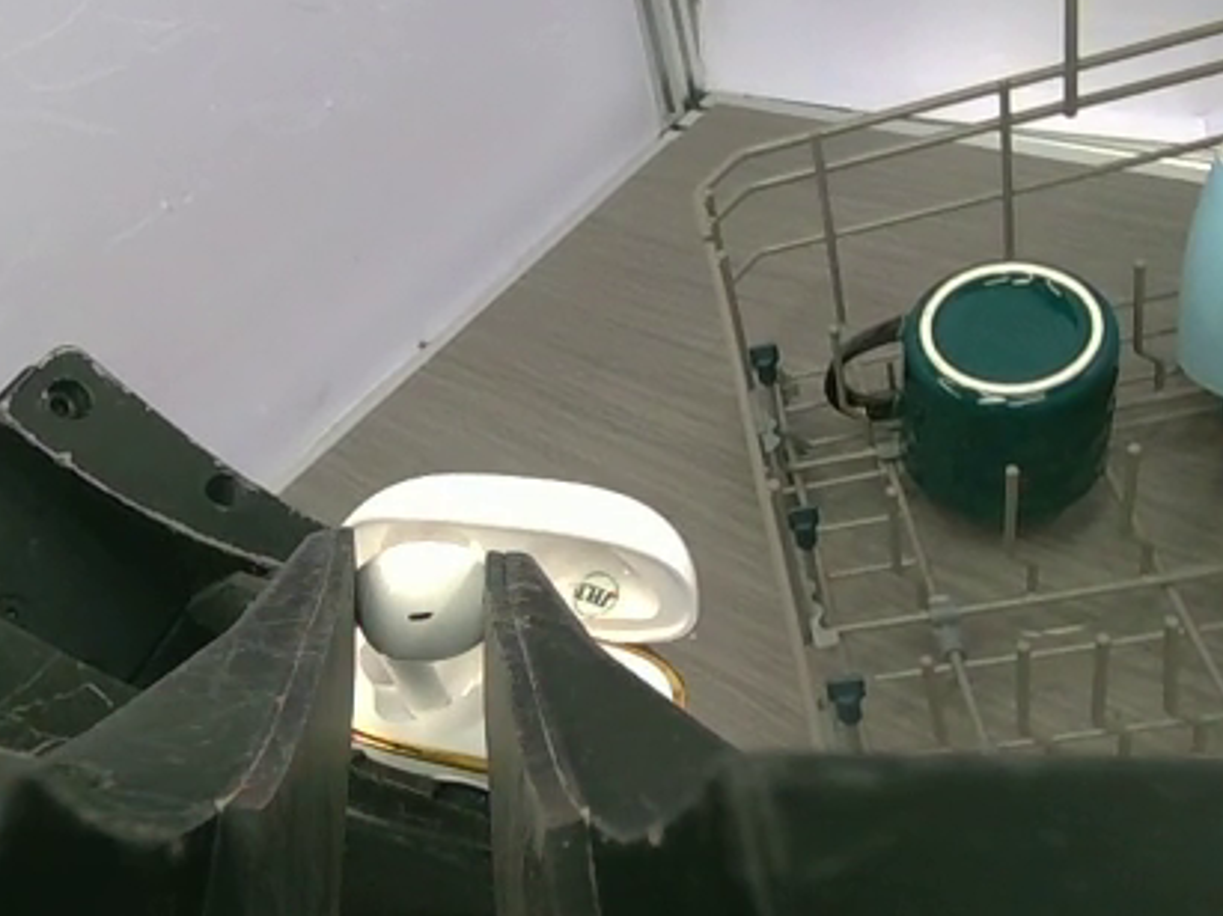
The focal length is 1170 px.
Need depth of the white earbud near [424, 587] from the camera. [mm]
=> 149
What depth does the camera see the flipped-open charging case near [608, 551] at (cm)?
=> 15.5
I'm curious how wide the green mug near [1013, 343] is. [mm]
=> 111
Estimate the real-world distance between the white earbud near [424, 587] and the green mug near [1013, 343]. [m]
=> 0.404
